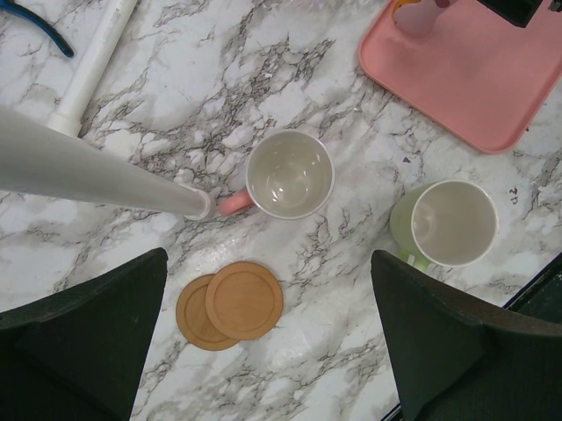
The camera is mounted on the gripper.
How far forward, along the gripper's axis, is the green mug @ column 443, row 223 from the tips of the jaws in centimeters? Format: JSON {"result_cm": 16.3}
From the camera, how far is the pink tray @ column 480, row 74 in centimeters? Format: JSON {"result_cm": 41.5}
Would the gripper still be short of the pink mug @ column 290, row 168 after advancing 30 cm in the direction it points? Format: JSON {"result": false}
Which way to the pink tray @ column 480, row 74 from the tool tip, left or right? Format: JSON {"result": "right"}
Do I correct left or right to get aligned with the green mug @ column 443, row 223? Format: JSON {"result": "right"}
